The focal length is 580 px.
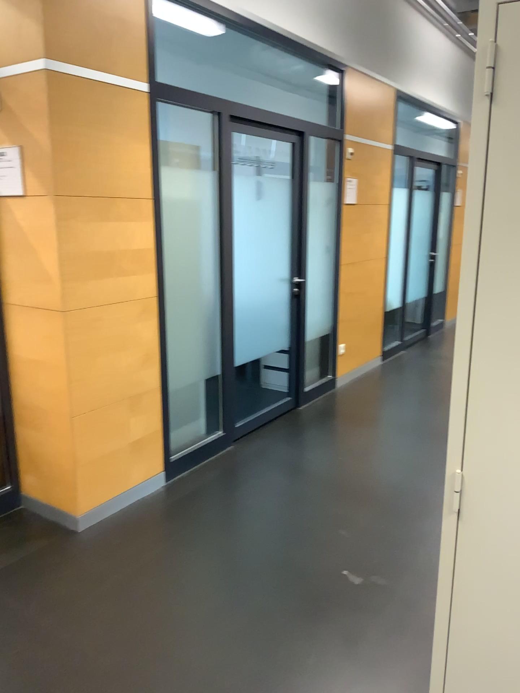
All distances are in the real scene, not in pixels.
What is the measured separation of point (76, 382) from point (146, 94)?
1.42 m

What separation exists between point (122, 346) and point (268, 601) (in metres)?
1.39

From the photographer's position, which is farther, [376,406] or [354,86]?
[354,86]

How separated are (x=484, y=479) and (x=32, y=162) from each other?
7.59 ft

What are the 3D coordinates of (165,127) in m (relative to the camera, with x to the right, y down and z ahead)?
(-0.52, -1.18, 3.22)

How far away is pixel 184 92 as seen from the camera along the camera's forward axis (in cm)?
315

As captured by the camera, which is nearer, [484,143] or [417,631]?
[484,143]

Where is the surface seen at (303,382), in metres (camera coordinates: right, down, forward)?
(0.35, 0.34, 4.53)

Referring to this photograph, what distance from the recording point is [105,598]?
2281mm

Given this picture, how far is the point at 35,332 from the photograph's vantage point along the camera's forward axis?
9.14 feet

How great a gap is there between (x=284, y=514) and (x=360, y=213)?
283 centimetres

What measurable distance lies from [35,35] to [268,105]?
1742 millimetres

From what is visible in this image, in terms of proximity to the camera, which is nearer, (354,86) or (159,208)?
(159,208)

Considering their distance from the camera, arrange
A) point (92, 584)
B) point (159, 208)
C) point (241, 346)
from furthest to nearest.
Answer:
point (241, 346) → point (159, 208) → point (92, 584)

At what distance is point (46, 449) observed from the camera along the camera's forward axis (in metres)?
2.88

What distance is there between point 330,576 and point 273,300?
231 centimetres

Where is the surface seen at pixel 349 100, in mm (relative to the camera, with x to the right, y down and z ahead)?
(747, -1971, 4762)

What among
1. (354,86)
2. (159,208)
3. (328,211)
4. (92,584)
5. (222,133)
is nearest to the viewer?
(92,584)

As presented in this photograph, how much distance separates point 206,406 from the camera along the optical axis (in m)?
3.68

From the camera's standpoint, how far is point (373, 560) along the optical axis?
2.54 m

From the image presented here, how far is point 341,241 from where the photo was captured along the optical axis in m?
4.81

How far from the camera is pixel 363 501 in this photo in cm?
307

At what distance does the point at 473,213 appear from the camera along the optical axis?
1.08m
